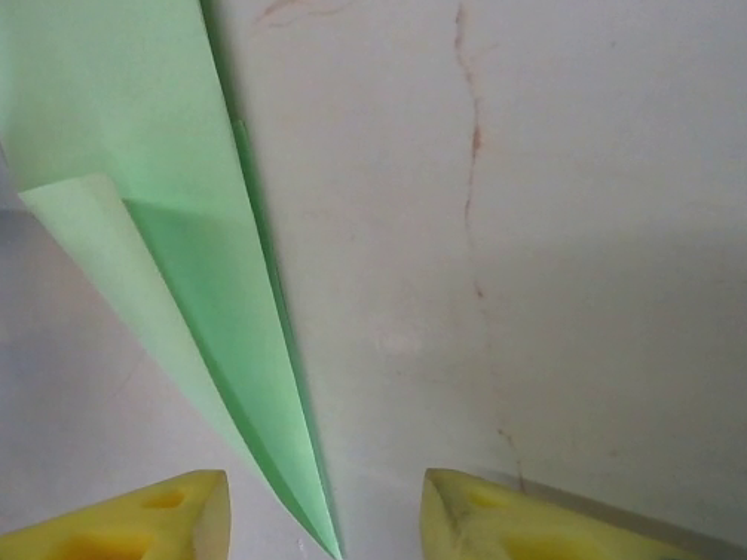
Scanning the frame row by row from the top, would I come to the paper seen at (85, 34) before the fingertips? Yes.
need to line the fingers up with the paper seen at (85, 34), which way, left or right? Left.
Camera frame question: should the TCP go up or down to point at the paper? Up.
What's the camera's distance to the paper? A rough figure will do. 5 inches.
